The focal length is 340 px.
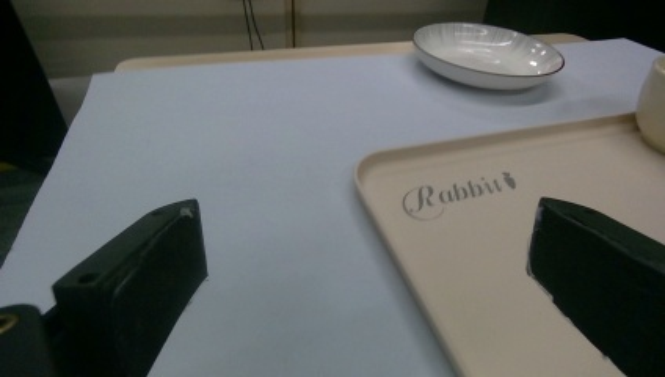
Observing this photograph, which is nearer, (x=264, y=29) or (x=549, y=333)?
(x=549, y=333)

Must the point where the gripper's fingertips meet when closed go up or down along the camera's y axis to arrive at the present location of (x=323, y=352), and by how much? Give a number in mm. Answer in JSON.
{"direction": "down", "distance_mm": 73}

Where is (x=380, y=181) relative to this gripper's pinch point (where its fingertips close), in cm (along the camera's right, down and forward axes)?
(2.7, -1.3, 14.7)

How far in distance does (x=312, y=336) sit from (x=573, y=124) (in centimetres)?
31.6

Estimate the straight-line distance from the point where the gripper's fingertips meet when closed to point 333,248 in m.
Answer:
0.106

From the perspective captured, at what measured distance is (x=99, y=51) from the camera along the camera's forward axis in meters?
1.242

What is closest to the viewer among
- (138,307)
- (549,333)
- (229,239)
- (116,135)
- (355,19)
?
(138,307)

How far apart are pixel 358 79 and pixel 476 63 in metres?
0.172

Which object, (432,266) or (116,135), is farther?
(116,135)

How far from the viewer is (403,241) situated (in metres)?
0.218

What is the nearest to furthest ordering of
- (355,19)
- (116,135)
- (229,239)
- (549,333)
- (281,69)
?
(549,333), (229,239), (116,135), (281,69), (355,19)

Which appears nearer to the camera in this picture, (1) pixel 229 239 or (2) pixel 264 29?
(1) pixel 229 239

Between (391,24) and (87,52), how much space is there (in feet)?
4.132

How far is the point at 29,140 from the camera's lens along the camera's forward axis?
100.3 centimetres

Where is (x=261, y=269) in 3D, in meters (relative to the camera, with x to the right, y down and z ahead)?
(-0.042, 0.047, 0.201)

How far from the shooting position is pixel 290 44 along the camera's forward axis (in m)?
1.502

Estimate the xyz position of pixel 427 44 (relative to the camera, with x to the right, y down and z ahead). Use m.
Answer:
(0.129, -0.196, 0.463)

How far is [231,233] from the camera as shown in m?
0.220

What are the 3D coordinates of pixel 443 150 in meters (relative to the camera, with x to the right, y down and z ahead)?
(0.093, -0.033, 0.287)

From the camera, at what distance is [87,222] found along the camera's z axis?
22.0 cm

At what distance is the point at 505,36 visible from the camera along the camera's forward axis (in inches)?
18.50

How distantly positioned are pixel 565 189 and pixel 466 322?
0.159 meters

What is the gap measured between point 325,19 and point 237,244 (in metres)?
1.495

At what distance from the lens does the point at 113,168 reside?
0.260m

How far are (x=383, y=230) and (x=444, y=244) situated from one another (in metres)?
0.041

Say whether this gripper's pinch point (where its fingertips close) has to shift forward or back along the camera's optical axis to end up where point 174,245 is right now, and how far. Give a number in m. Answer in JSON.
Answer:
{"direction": "back", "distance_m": 0.039}

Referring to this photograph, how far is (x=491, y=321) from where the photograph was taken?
0.181 metres
